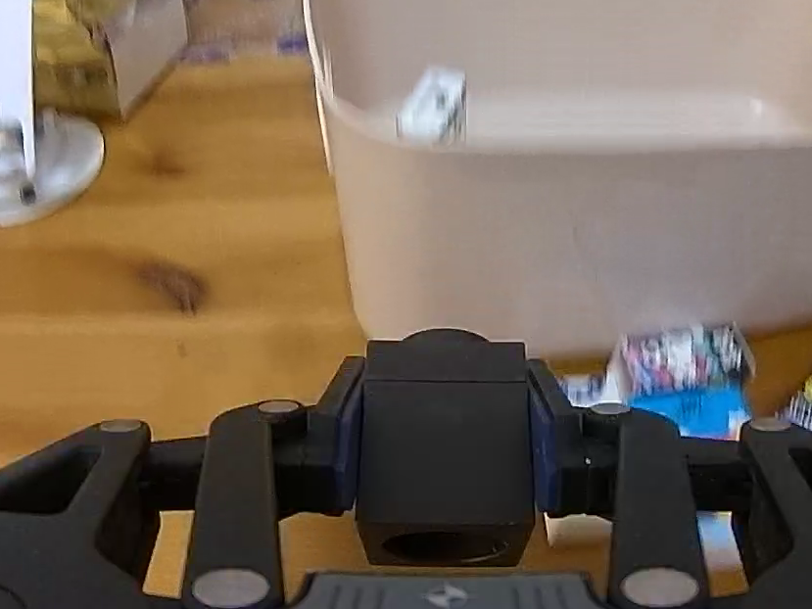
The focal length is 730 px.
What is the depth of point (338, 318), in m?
0.30
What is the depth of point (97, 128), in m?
0.39
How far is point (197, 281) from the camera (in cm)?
31.1
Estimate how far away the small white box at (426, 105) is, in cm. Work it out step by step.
True size ≈ 2.7 cm
Endpoints: (402, 104), (466, 107)
Size in pixels = √((466 − 402)² + (107 − 104)²) = 64 px
Depth = focal length × true size ÷ size in pixels = 730 × 2.7 ÷ 64 = 30.8 cm
